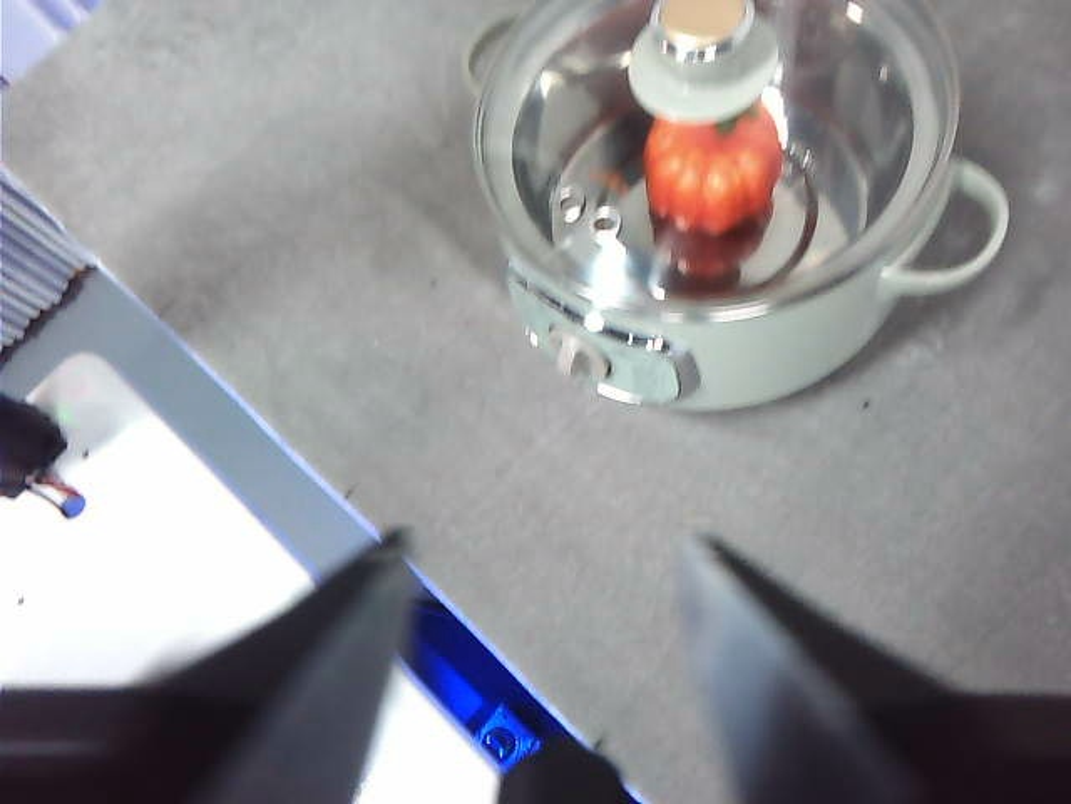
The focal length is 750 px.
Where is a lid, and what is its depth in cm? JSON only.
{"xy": [623, 230], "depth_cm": 50.9}
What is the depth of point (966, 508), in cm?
42.3
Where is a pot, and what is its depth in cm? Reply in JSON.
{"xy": [860, 96], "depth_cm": 43.1}
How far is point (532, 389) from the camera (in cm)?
49.9
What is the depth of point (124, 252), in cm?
60.3
